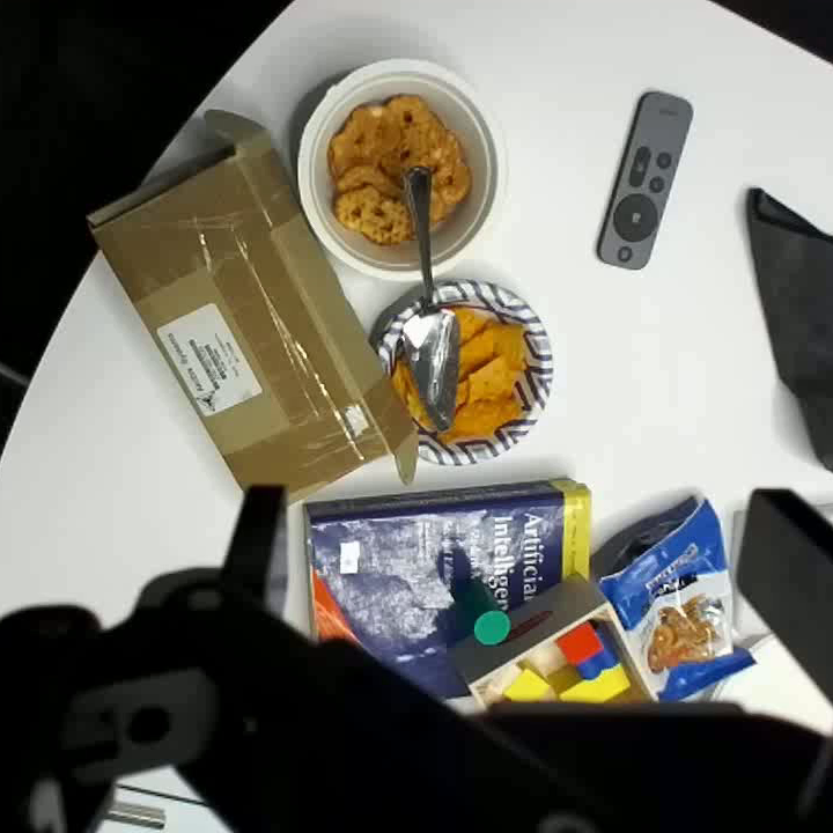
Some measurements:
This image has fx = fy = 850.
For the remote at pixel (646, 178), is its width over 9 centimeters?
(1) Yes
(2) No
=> (2) No
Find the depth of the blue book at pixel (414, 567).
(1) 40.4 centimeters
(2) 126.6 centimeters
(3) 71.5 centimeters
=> (3) 71.5 centimeters
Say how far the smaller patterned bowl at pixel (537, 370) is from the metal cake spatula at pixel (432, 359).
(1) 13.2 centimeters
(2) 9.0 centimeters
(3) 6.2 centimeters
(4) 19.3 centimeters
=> (2) 9.0 centimeters
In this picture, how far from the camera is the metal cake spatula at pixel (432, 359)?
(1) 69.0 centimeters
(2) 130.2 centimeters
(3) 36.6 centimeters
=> (1) 69.0 centimeters
